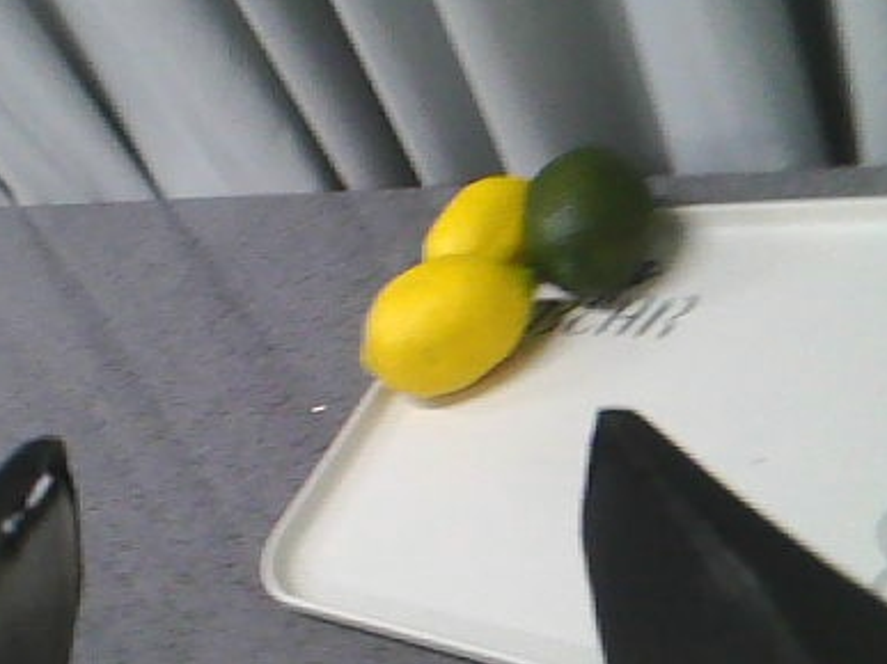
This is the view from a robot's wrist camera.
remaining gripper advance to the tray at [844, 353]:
32.6 cm
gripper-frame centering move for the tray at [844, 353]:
Right 21.5 cm, down 15.6 cm
